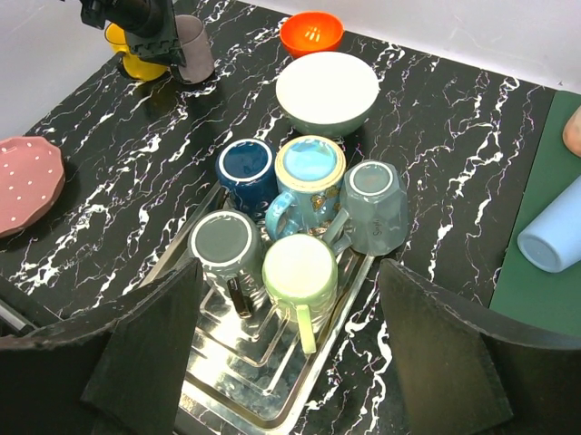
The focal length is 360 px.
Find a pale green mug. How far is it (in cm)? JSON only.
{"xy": [300, 267], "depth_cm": 38.2}
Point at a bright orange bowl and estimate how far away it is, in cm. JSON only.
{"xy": [310, 32], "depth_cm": 65.6}
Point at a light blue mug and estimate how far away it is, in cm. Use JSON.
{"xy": [310, 165], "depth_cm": 41.3}
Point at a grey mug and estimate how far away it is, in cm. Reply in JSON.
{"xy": [372, 217], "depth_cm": 39.3}
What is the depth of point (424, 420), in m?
0.099
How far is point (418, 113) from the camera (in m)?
0.591
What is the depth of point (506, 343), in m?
0.062
